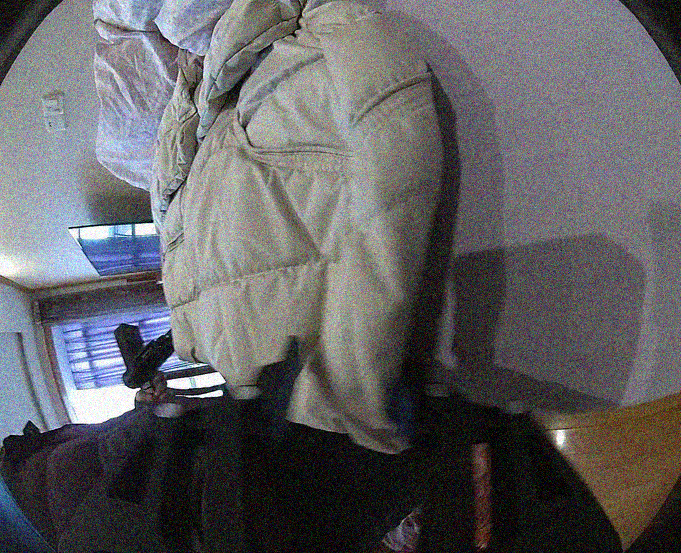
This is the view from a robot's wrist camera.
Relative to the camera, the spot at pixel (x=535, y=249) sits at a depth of 2.8 inches.
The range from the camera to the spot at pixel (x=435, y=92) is 3.2 inches.
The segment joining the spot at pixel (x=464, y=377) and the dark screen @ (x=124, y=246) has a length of 139.0 inches.
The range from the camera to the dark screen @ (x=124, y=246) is 93.7 inches.
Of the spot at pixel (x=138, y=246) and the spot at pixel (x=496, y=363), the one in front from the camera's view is the spot at pixel (x=496, y=363).
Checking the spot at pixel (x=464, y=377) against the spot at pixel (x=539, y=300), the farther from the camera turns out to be the spot at pixel (x=464, y=377).
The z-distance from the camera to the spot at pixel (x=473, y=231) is 3.3 inches.
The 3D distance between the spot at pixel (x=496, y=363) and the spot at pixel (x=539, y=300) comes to 1.2 inches.
